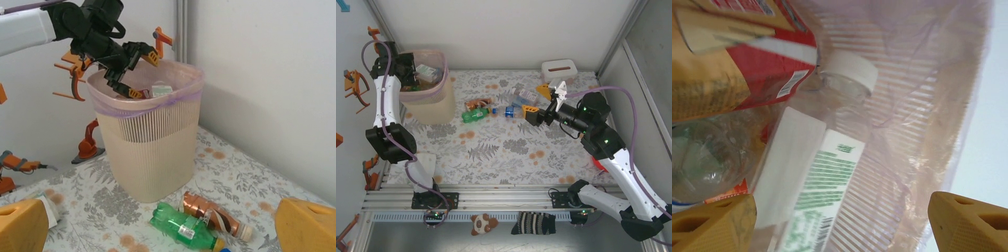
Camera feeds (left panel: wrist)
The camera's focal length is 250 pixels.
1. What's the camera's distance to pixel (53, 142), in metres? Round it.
Looks like 0.80 metres.
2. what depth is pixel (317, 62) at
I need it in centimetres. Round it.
Roughly 60 centimetres from the viewpoint.
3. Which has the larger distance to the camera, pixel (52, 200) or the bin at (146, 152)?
I'd go with pixel (52, 200).
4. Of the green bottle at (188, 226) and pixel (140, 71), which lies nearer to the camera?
The green bottle at (188, 226) sits closer.
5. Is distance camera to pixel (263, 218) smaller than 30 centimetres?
no
